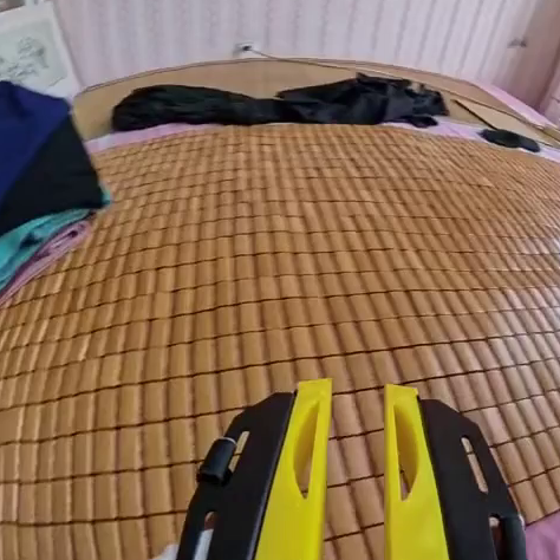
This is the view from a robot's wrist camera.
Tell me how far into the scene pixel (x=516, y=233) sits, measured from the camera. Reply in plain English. The camera is separated from pixel (x=516, y=233) by 0.495m.
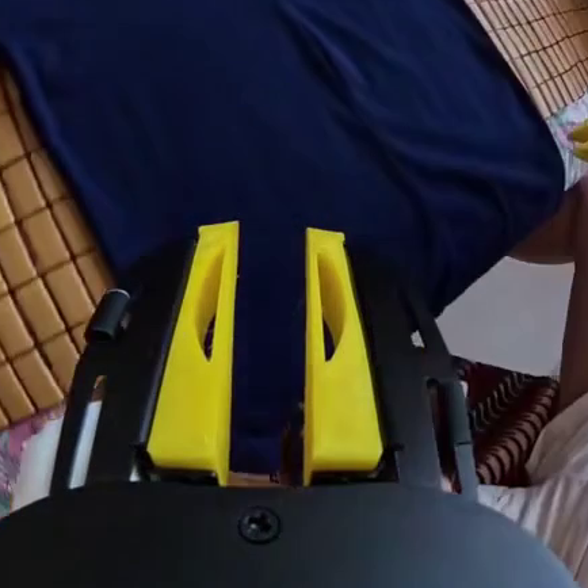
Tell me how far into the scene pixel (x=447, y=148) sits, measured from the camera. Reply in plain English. The camera is separated from pixel (x=447, y=148) by 0.314m.
